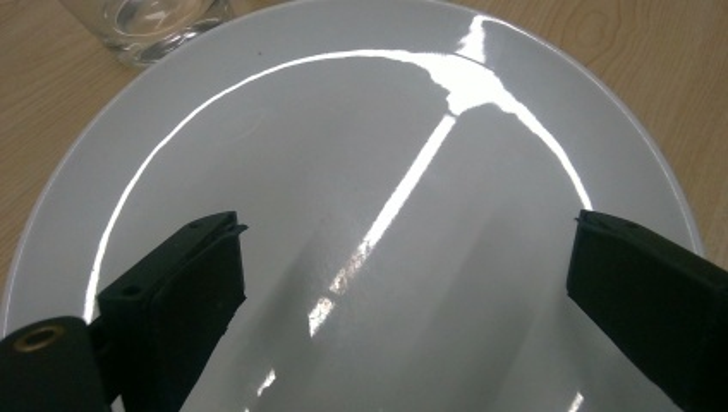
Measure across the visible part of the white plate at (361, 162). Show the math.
Real size ~ 20.1 cm
Opposite edges: (35, 206), (687, 206)
Size in the image = 687 - 35 = 652 px
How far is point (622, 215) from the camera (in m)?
0.11
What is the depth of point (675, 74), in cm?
15.6
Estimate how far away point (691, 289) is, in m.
0.06
